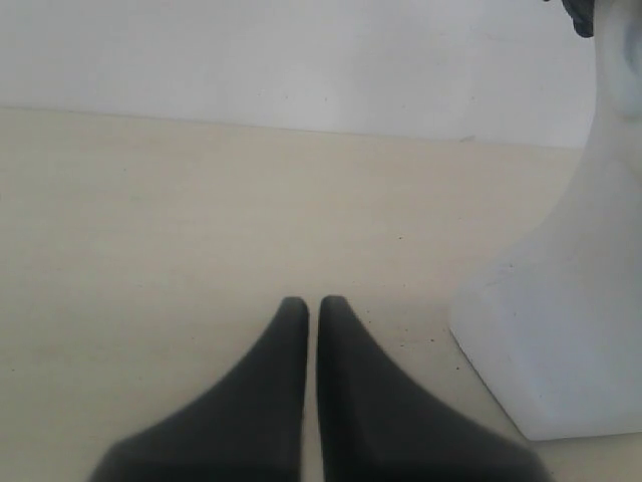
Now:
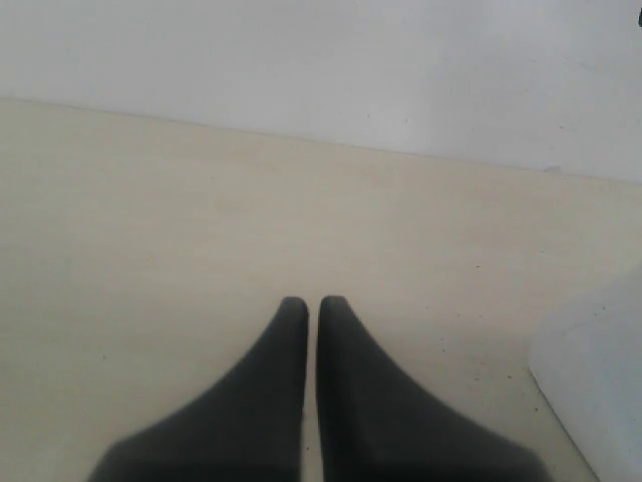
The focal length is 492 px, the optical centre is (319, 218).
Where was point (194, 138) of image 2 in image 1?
[103, 129]
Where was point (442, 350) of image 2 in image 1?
[369, 323]
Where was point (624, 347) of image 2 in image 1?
[531, 301]
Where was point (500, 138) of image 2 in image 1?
[416, 112]
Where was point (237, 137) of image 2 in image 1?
[151, 125]
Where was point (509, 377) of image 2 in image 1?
[432, 340]
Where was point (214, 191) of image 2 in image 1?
[128, 184]
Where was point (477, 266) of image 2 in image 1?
[400, 238]
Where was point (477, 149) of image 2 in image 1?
[396, 124]
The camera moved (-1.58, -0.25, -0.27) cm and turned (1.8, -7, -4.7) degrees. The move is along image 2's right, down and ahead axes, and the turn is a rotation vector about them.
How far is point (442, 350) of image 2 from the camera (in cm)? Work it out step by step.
Match in image 1: (369, 323)
Lens distortion: small
With the camera's turn undone = (369, 323) rotated by (-1.8, 7, 4.7) degrees = (422, 348)
Shift in x = 422 - 442 = -20 px
Pixels from centre = 422 - 319 = 103 px
Depth = (focal length * move right - pixels from centre * move ahead) / shift = (492 * (-1.58) - 103 * (-0.27)) / (-20) = (-777.36 - (-27.81)) / (-20) = -749.55 / (-20) = 37.5 cm
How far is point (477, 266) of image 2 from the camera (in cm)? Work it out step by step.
Match in image 1: (400, 238)
Lens distortion: small
With the camera's turn undone = (400, 238) rotated by (-1.8, 7, 4.7) degrees = (461, 264)
Shift in x = 461 - 477 = -16 px
Pixels from centre = 461 - 319 = 142 px
Depth = (focal length * move right - pixels from centre * move ahead) / shift = (492 * (-1.58) - 142 * (-0.27)) / (-16) = (-777.36 - (-38.34)) / (-16) = -739.02 / (-16) = 46.2 cm
